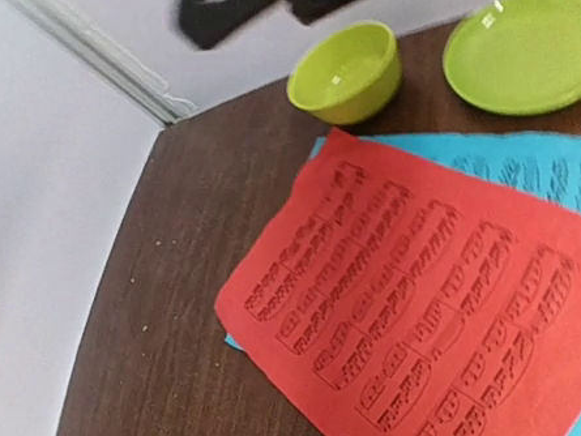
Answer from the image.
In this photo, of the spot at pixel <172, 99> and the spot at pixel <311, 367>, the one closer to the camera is the spot at pixel <311, 367>.
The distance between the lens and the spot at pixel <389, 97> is 38 centimeters.
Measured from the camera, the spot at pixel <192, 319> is 42 centimeters away.
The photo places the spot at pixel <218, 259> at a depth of 44 centimeters.
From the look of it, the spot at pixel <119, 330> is 50 centimeters from the camera.
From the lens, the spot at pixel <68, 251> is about 58 centimeters away.
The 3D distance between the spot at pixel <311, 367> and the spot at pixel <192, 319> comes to 16 centimeters.
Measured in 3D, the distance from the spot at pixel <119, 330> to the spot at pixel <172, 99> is 41 centimeters.
